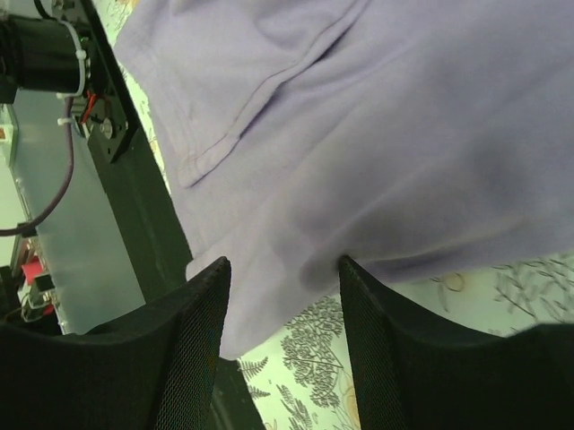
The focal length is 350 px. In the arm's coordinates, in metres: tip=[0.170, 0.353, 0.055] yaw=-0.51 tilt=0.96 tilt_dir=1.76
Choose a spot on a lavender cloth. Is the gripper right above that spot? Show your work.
Lavender cloth: at (389, 133)
Spot straight below the gripper: (315, 253)
Gap right in the picture ≈ 0.035 m
Gap up in the picture ≈ 0.053 m
Picture right, in the arm's axes = (cos(yaw), sin(yaw)) = (cos(-0.51), sin(-0.51)) = (0.873, -0.488)
Picture up, in the arm's axes = (-sin(yaw), cos(yaw)) = (0.488, 0.873)
Move = gap right · picture right + gap up · picture up = 0.035 · (0.873, -0.488) + 0.053 · (0.488, 0.873) = (0.056, 0.029) m
Goal = tip + move = (0.170, 0.353) + (0.056, 0.029) = (0.226, 0.382) m
Distance to move = √(0.056² + 0.029²) = 0.063 m
Lined up (within 0.02 m)? 0.063 ≥ 0.02, so no
